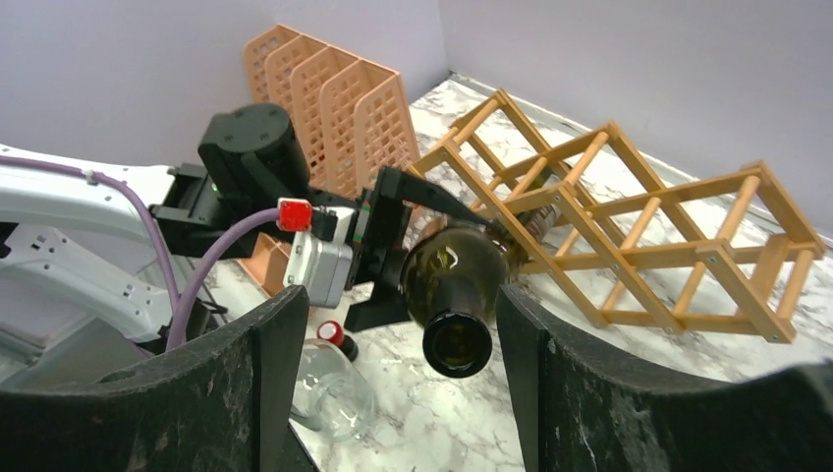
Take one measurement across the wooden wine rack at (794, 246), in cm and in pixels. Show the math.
True size: about 23.1 cm
Edge pixels: (587, 317), (634, 147)
Size in pixels = sqrt((634 - 587)^2 + (317 - 147)^2) = 176 px
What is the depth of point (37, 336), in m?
0.743
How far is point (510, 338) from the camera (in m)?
0.126
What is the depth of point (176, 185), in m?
0.370
